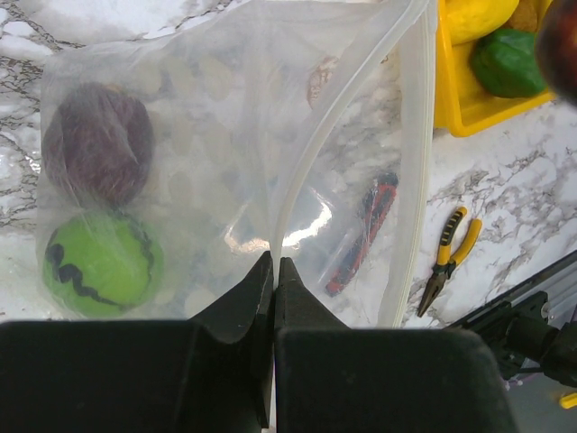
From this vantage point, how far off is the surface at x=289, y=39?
35.1 cm.
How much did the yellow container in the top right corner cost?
Can't tell from the photo
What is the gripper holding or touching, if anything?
A clear plastic bag
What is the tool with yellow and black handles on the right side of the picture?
A pair of pliers
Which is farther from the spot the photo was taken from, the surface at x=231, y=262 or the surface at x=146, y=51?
The surface at x=231, y=262.
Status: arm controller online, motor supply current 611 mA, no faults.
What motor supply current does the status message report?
The reported motor supply current is 611 mA.
